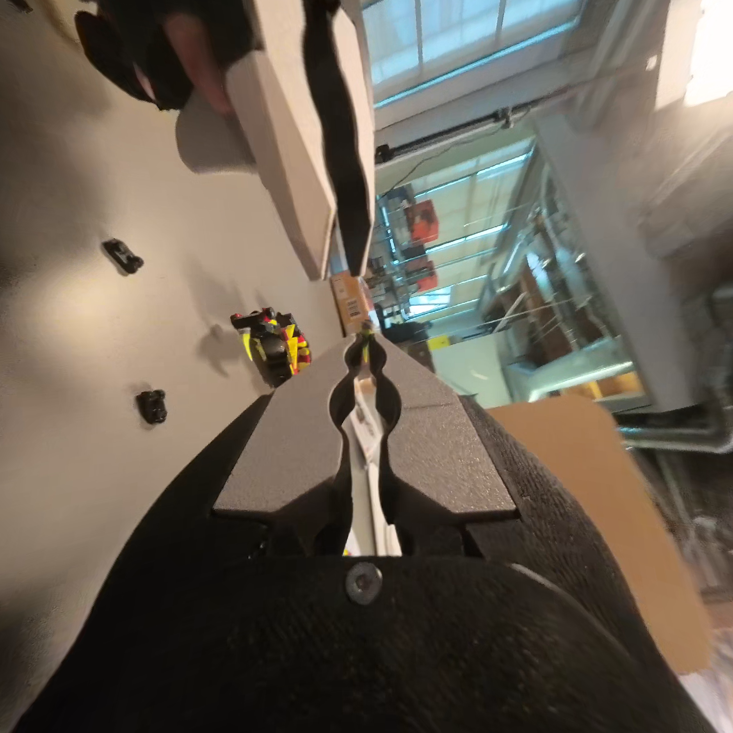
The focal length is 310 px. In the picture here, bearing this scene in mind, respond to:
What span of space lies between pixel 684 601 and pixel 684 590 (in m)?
0.013

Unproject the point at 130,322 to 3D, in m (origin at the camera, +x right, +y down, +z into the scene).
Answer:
(-0.102, -0.019, 0.135)

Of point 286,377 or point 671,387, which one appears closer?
point 286,377

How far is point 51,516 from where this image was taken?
0.092 m

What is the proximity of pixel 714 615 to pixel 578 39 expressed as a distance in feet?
15.146

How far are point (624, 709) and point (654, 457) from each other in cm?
410.3

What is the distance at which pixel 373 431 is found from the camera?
49.5 centimetres

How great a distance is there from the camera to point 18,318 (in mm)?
96

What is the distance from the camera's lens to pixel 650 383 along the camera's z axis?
243.8cm

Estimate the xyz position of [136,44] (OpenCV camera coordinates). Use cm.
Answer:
(-7.2, -10.1, 9.8)

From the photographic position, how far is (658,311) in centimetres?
250.5

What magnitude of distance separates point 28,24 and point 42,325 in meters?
0.128

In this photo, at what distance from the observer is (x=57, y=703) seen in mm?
42

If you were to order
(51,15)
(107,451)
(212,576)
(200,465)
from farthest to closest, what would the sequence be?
(51,15) → (107,451) → (200,465) → (212,576)

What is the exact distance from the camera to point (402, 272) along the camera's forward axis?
16.149 feet

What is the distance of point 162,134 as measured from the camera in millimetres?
189

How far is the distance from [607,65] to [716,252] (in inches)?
64.90

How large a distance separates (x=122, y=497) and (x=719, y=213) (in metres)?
3.073

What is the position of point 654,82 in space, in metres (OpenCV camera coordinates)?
(2.215, -2.192, 2.411)

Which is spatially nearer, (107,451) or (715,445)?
(107,451)

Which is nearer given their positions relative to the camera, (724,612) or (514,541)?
(514,541)

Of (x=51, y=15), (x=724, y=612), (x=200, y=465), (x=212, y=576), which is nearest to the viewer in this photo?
(x=212, y=576)

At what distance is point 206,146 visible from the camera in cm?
11.3
